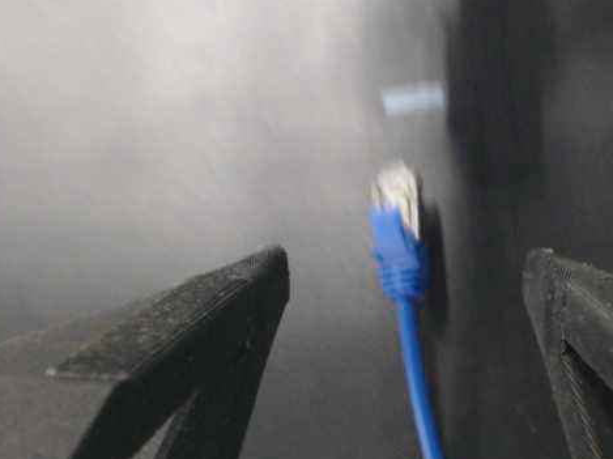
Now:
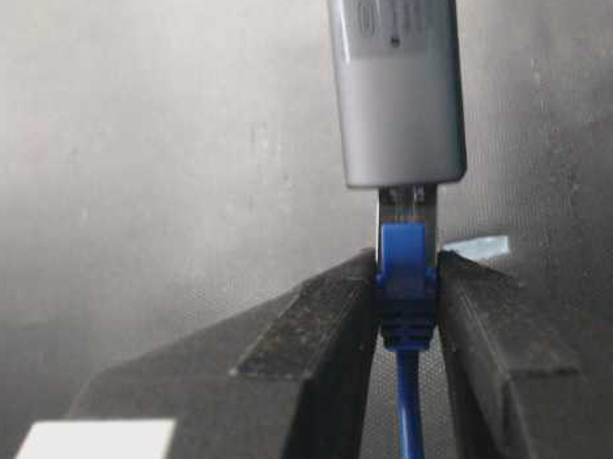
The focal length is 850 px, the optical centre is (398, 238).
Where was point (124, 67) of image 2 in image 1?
out of view
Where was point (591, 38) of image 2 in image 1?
out of view
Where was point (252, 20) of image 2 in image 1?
out of view
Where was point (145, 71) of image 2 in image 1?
out of view
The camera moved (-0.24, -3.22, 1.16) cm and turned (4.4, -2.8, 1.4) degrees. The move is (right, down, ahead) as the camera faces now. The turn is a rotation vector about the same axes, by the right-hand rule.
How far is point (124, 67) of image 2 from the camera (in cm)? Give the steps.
In image 1: out of view, so can't triangulate
Estimated depth ≈ 28.2 cm
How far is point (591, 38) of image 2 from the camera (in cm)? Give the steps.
In image 1: out of view, so can't triangulate
Estimated depth ≈ 24.7 cm
